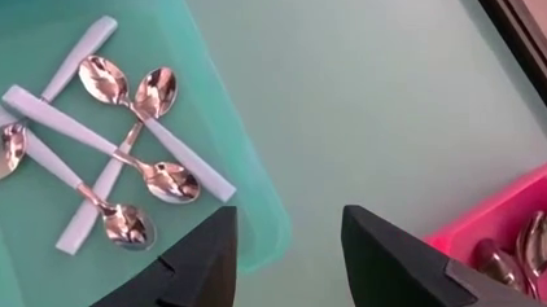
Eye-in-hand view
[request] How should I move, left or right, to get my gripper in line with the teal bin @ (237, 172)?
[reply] I'm going with left.
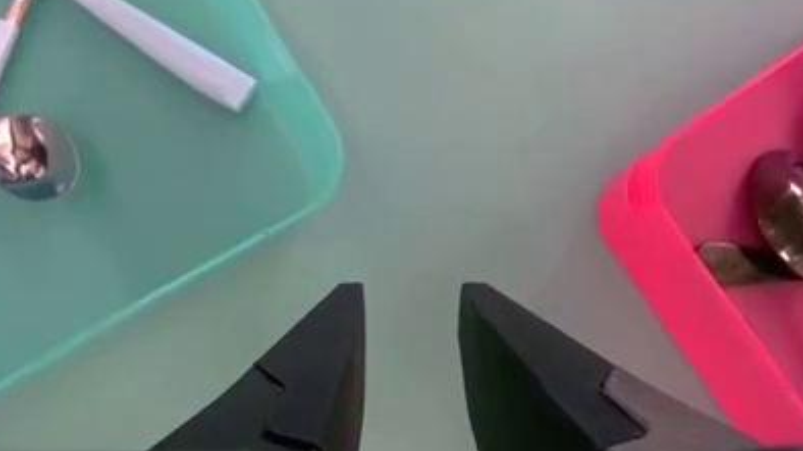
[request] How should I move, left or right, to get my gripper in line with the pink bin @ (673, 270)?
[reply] I'm going with right.
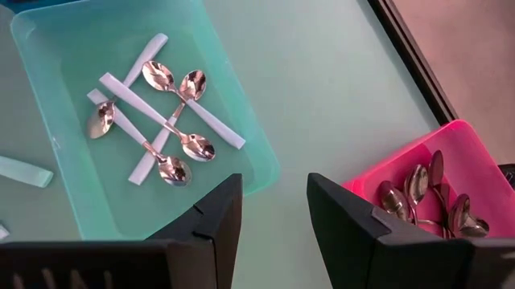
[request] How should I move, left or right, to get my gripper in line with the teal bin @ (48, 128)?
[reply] I'm going with left.
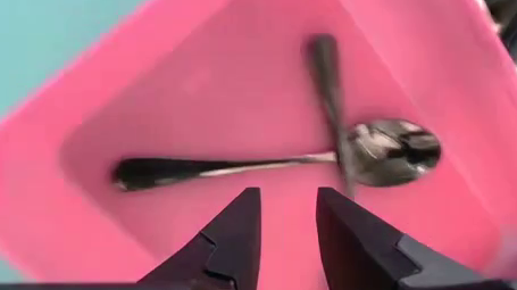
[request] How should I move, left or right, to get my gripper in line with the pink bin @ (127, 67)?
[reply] I'm going with left.
